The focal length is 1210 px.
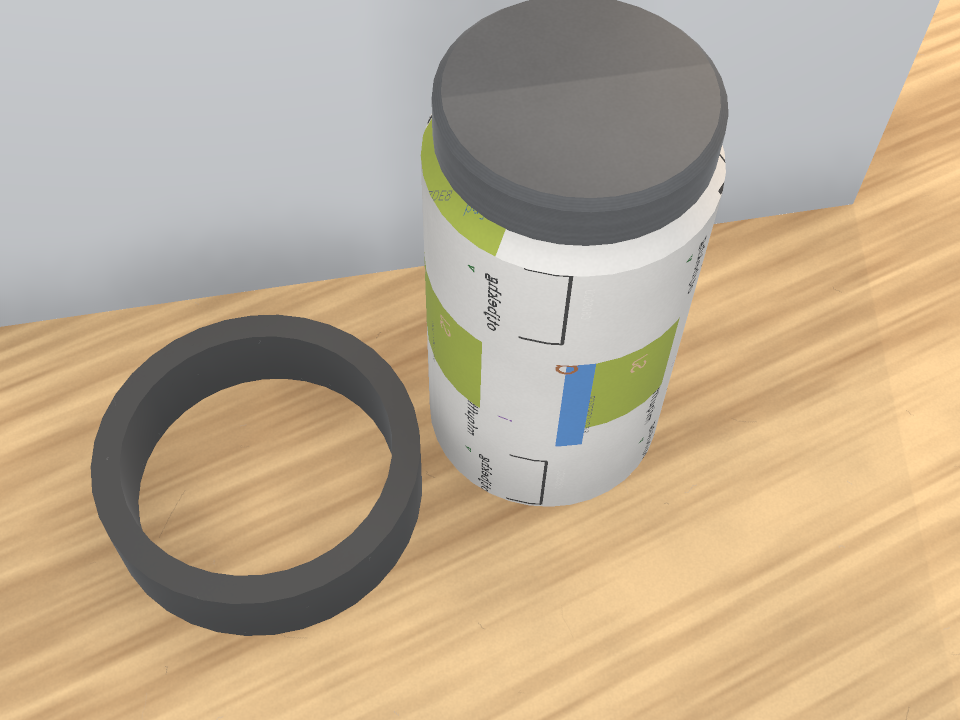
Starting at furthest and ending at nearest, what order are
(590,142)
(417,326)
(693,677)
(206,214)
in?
(417,326) → (206,214) → (693,677) → (590,142)

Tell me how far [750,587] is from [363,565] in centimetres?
11.1

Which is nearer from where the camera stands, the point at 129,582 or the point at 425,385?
the point at 129,582

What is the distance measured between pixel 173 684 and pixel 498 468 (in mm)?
106

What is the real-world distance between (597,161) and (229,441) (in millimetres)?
170

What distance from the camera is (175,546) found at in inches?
13.81

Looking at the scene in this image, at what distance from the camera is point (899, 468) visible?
368mm

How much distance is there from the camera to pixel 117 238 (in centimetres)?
36.6

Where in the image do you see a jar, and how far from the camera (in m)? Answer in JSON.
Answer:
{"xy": [564, 239], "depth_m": 0.253}

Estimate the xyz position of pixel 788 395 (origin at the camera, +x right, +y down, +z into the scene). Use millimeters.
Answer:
(97, 11, 382)

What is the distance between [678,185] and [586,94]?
30 millimetres

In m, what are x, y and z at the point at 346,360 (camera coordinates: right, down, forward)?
(-0.039, 0.000, 0.358)

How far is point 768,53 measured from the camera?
353mm

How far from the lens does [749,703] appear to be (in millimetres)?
329

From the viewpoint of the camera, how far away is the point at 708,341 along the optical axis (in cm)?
39.2

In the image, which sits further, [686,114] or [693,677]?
[693,677]

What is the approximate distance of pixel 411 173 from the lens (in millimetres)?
367

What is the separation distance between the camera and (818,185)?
1.350 feet
